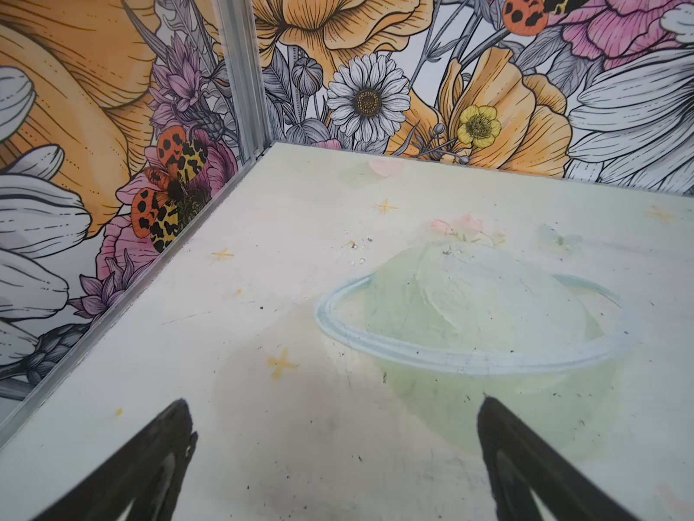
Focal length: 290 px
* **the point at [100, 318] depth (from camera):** 30.0 centimeters
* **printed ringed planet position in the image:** [470, 324]
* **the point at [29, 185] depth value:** 21.9 centimeters
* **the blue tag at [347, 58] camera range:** no blue tag in this image
